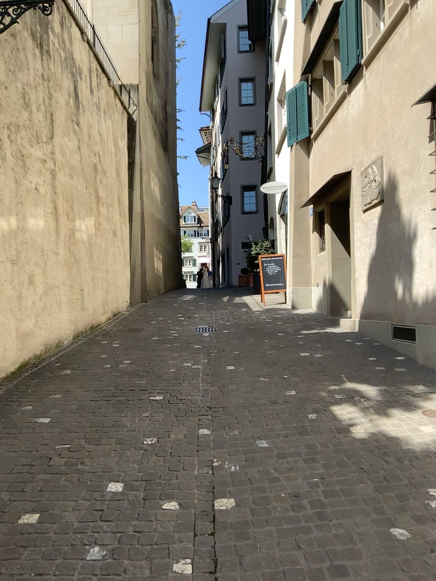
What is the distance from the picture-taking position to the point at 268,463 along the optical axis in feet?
10.4

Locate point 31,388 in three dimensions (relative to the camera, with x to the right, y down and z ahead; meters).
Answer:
(-1.85, 0.98, 4.79)

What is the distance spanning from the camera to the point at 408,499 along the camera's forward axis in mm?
2670

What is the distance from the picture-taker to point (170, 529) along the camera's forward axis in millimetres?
2490

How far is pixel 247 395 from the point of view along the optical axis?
453 centimetres

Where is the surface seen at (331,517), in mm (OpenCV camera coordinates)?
(586, 1190, 2521)

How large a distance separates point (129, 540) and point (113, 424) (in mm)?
1512

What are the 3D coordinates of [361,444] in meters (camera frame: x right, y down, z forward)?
(0.99, 1.09, 3.37)

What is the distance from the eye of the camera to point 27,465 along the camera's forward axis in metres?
3.15

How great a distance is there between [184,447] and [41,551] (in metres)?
1.30

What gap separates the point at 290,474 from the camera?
9.83 ft

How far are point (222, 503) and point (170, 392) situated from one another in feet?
6.55

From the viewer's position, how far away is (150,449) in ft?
11.2

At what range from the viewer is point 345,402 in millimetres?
4250

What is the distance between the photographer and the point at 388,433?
3.56 m
